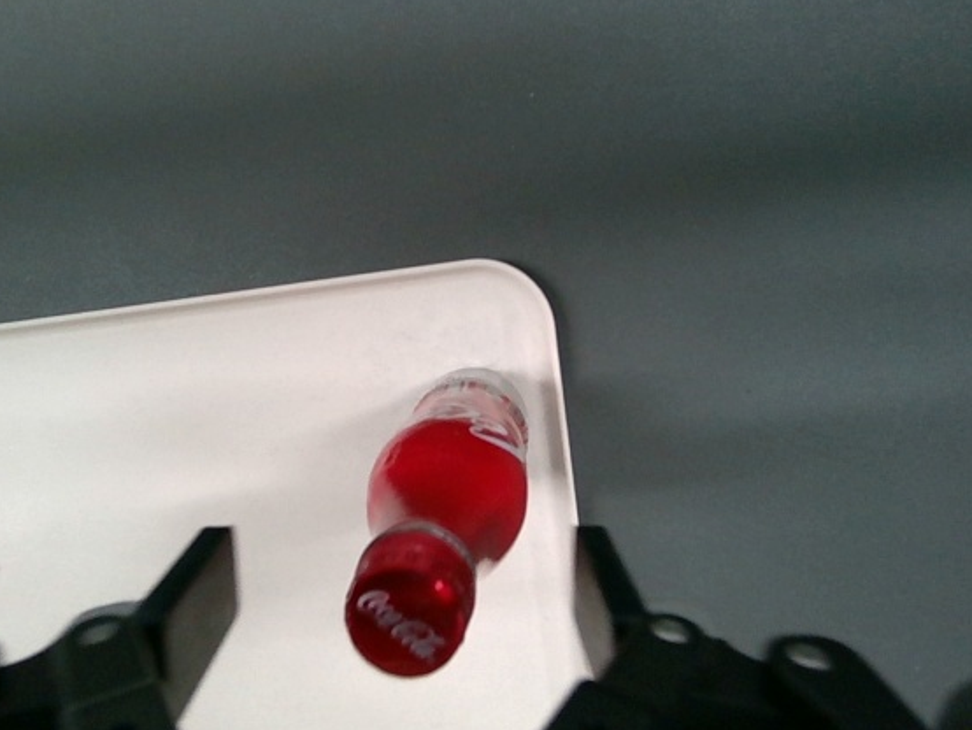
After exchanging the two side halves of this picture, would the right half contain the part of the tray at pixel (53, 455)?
Yes.
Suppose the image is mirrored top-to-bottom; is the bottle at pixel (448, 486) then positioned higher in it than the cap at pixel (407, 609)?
No.
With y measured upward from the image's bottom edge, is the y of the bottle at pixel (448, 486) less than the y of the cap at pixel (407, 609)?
No.
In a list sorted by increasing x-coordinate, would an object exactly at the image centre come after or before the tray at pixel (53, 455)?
After.
